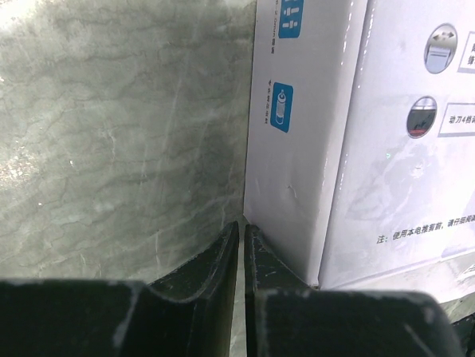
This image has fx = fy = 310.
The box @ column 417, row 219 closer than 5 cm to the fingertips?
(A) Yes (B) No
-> B
